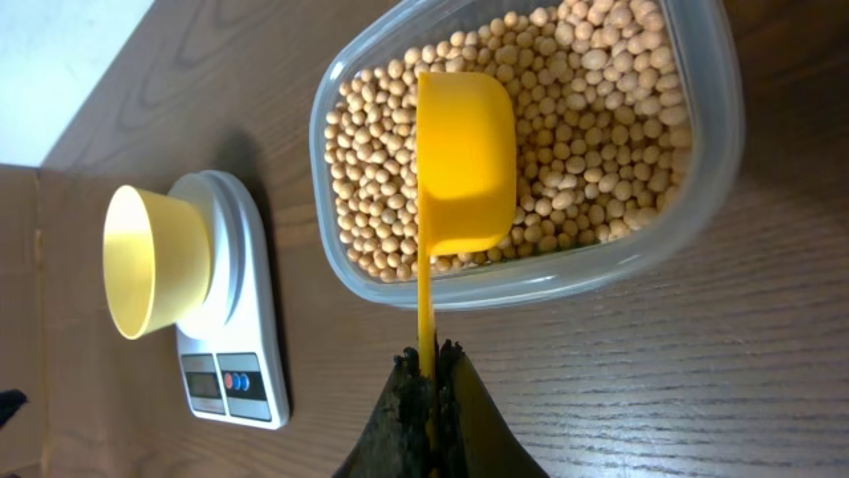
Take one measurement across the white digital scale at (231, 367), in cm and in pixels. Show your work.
Physical span ≈ 21.4 cm
Edges: (203, 171), (239, 424)
Span in the image = √((239 − 203)² + (424 − 171)²) = 256 px
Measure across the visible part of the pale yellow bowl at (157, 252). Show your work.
Physical span ≈ 10.0 cm
Edges: (157, 194), (157, 328)
Span in the image = 328 − 194 = 134 px
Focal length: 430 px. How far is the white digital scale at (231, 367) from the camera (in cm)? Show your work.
Depth = focal length × physical span / span in the image = 430 × 21.4 / 256 = 35.9 cm
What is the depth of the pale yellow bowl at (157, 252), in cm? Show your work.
Depth = focal length × physical span / span in the image = 430 × 10.0 / 134 = 32.1 cm
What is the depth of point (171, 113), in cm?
48.1
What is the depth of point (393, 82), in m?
0.186
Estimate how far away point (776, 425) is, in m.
0.154
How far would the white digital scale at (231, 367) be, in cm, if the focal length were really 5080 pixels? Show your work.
Depth = focal length × physical span / span in the image = 5080 × 21.4 / 256 = 424.7 cm
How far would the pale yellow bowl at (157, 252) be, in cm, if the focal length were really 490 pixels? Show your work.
Depth = focal length × physical span / span in the image = 490 × 10.0 / 134 = 36.6 cm
